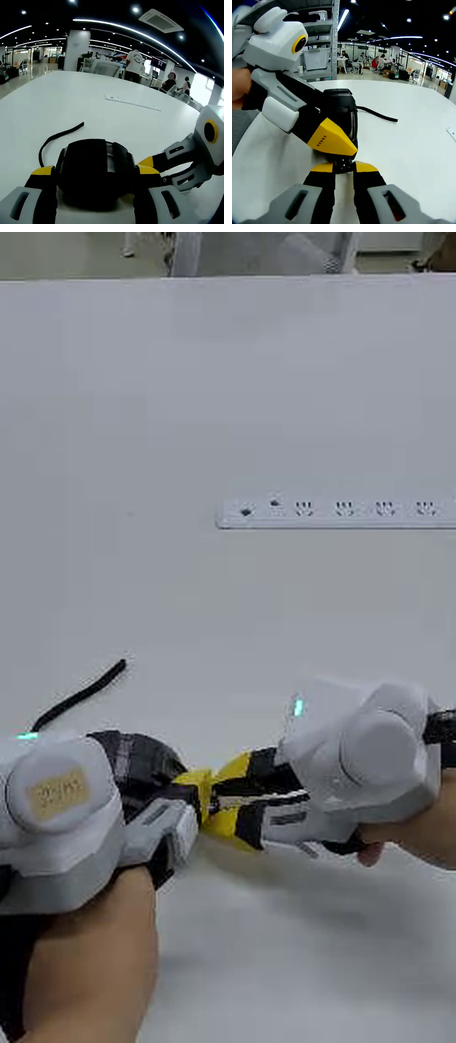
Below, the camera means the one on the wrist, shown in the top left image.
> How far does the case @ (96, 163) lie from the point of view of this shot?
The case @ (96, 163) sits about 7 cm away.
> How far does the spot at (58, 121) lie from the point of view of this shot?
The spot at (58, 121) sits about 21 cm away.
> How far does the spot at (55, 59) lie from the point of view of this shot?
The spot at (55, 59) sits about 467 cm away.
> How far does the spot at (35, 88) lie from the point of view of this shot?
The spot at (35, 88) sits about 34 cm away.
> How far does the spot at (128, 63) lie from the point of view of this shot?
The spot at (128, 63) sits about 261 cm away.
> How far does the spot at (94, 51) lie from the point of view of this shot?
The spot at (94, 51) sits about 543 cm away.
